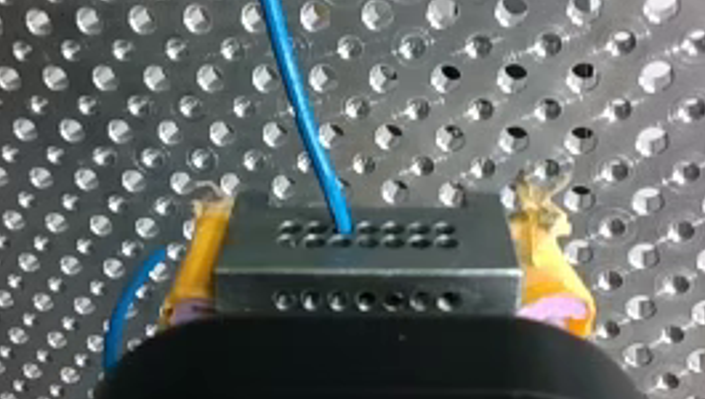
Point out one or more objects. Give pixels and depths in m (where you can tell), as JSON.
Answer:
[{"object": "blue cable", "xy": [275, 30]}, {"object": "grey connector", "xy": [371, 267], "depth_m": 0.106}]

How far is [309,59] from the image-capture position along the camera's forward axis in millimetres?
254

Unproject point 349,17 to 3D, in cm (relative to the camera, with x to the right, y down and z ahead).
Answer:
(-0.1, -5.5, 24.4)

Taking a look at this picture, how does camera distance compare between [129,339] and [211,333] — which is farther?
[129,339]

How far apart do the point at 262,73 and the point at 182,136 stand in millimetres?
41

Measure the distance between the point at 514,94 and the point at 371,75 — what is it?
0.148 ft

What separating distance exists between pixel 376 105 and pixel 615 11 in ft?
0.253

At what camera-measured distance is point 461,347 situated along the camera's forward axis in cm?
8.4

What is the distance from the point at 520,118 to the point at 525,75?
0.013 metres

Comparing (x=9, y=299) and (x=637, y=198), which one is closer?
(x=637, y=198)

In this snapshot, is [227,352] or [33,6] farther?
[33,6]

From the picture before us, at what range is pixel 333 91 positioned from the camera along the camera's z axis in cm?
25.8

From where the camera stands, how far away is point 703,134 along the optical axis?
230mm

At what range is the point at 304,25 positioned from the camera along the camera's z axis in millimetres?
249

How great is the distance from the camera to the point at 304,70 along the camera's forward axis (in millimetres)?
257

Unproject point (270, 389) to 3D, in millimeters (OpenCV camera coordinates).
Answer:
(-8, 19, 79)

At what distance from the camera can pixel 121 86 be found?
0.280 m

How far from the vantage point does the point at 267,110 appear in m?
0.268
